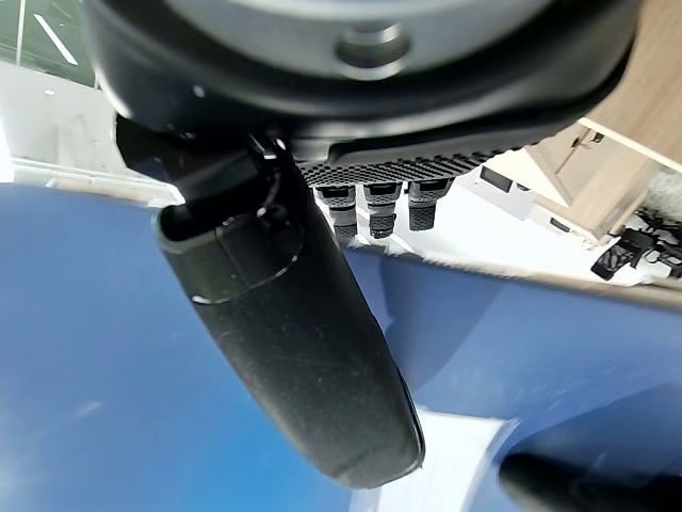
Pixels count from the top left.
The distance between the lens and pixel column 88, row 244 is 10.4 centimeters.
The depth of pixel column 621, row 388 is 13.3 centimeters.
Pixel column 621, row 388 and pixel column 18, row 462 are 22.8 centimeters apart.
Seen from the camera, pixel column 429, row 341 lies at a depth of 12.6 centimeters.
Depth comparison of pixel column 223, row 458 and pixel column 18, row 462: the farther is pixel column 223, row 458.
Of pixel column 296, row 65 and pixel column 444, row 428, the one sitting further away is pixel column 444, row 428.
The straight-line distance between pixel column 429, row 341 and pixel column 88, row 244 is 12.4 centimeters.
